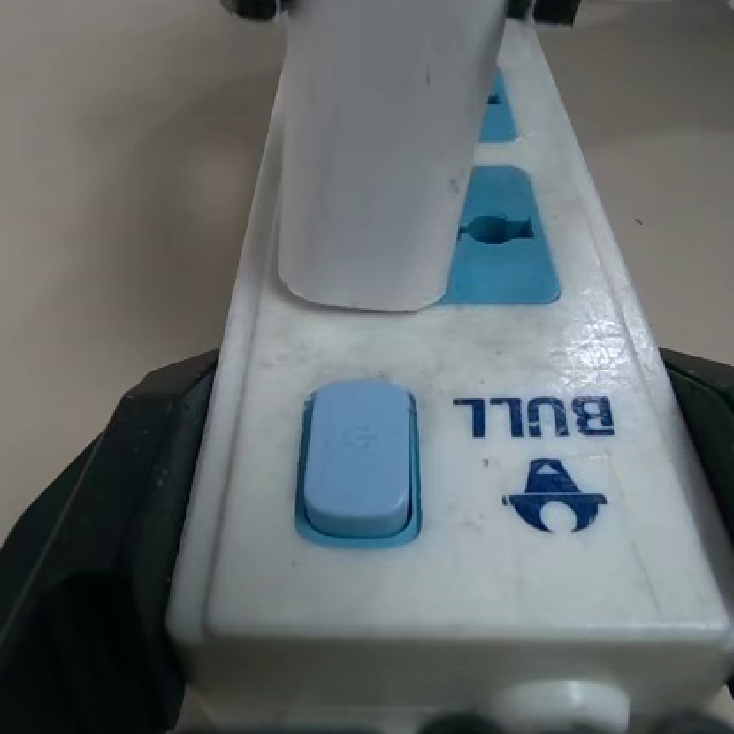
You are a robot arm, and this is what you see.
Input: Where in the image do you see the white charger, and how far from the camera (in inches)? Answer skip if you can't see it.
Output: x=388, y=85, 2.8 in
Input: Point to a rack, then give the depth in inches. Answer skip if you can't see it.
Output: skip
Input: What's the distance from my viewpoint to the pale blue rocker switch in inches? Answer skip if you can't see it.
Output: 2.9 in.
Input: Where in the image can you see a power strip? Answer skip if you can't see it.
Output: x=453, y=421
